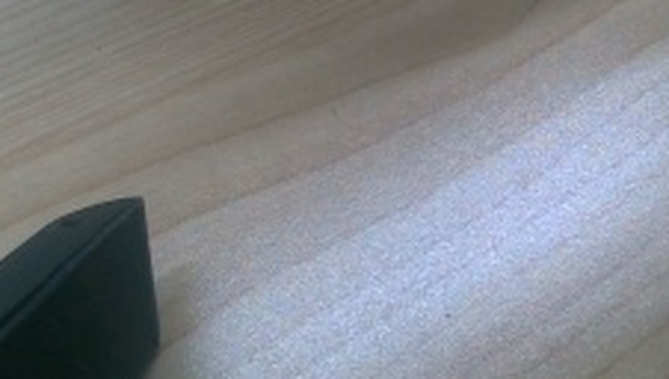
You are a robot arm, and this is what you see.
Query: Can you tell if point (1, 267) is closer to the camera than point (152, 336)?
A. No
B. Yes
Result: B
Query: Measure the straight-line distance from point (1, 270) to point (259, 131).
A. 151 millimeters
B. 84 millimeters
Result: B
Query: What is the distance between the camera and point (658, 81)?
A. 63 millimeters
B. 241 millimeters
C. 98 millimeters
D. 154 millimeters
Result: D
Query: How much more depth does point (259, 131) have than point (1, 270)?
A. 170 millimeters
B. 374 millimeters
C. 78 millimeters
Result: C
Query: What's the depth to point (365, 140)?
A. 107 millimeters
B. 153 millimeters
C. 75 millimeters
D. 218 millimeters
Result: B
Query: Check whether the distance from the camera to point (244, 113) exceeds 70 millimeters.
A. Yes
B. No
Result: A
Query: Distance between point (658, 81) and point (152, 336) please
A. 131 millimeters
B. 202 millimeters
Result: A
